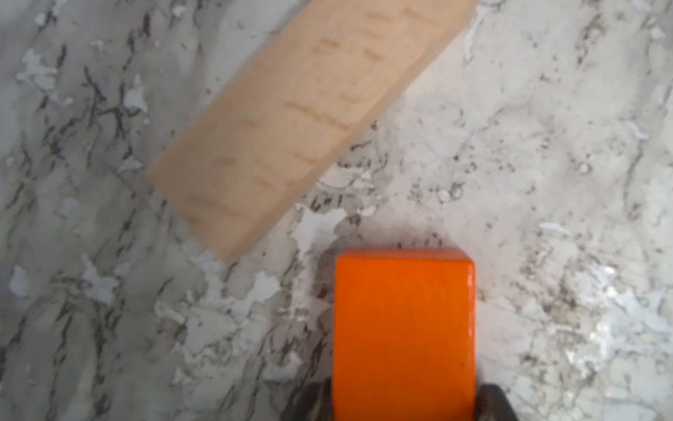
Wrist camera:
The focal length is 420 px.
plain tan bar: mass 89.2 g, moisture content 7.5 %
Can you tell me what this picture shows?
A bright orange block sits at the gripper's dark fingertips, with a plain wooden bar lying nearby on a grey and white marbled surface.

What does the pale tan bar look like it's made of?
It looks like it's made of bare wood.

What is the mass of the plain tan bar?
The plain tan bar has a mass of 89.2 g.

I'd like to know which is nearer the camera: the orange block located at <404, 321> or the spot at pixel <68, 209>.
The orange block located at <404, 321>

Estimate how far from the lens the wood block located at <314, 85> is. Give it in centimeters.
About 9.0 cm

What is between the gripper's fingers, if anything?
An orange block

